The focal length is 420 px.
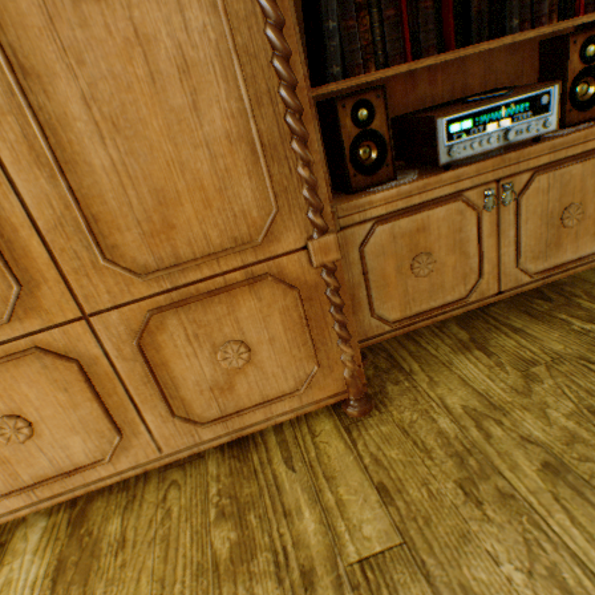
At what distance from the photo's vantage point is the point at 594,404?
1181mm

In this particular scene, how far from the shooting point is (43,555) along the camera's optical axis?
3.85 feet

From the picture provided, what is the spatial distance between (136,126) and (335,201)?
710 mm

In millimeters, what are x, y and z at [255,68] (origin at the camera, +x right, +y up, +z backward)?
(-92, 506, -1016)

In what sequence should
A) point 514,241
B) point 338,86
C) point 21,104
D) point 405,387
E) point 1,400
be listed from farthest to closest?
point 514,241 > point 405,387 > point 338,86 > point 1,400 > point 21,104

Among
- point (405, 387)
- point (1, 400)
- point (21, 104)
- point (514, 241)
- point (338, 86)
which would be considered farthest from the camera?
point (514, 241)

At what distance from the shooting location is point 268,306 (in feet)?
3.99

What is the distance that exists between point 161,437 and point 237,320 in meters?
0.45

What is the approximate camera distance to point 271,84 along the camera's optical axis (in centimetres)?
103

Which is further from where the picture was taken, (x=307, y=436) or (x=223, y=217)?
(x=307, y=436)

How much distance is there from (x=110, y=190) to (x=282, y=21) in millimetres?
530

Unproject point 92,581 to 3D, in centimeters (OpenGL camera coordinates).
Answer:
(-54, -75, -106)

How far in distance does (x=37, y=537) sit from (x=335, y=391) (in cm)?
101

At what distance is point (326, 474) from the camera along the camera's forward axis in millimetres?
1189

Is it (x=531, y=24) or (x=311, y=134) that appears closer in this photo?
(x=311, y=134)

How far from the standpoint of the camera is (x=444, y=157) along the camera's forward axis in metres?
1.47

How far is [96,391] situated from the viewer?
1.17 metres

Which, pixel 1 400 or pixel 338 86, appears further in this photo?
pixel 338 86

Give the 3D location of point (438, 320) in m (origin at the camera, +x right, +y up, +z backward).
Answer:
(0.57, -0.10, -1.69)

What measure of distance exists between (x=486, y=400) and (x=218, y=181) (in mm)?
1023

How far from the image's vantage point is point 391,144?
4.98 feet

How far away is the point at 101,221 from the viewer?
104 cm

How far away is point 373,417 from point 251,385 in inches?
16.4
